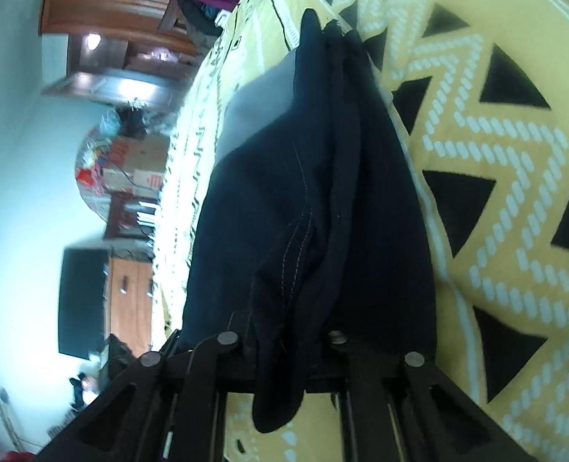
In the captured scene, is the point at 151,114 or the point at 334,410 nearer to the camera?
the point at 334,410

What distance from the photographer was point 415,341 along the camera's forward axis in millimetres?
93

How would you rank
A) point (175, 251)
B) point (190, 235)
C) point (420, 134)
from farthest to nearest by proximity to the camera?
point (175, 251) → point (190, 235) → point (420, 134)

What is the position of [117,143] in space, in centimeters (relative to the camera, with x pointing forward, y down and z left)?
(168.2, -74.1, 141.0)

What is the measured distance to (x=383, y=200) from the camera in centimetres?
11.9

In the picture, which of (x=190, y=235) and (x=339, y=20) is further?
(x=190, y=235)

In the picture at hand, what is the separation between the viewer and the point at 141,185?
176.6cm

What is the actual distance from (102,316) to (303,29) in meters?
1.952

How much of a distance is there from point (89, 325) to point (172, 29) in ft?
7.674

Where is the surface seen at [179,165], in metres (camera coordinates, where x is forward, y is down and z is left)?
(0.782, -0.224, 0.357)

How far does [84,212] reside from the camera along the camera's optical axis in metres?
1.692

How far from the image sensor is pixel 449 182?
0.094 meters

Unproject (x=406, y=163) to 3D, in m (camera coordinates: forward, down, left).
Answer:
(0.116, -0.035, -0.063)

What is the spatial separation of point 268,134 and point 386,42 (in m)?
0.121

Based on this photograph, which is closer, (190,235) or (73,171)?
(190,235)

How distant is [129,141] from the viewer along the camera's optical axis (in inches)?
69.02

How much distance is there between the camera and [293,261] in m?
0.121

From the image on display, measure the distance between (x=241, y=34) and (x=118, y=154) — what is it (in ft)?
5.672

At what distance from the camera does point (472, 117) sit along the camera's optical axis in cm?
8.2

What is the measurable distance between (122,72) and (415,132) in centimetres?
332.2

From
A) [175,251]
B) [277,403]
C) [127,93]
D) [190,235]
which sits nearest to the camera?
[277,403]

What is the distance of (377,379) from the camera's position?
0.200ft

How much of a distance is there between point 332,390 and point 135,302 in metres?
1.748
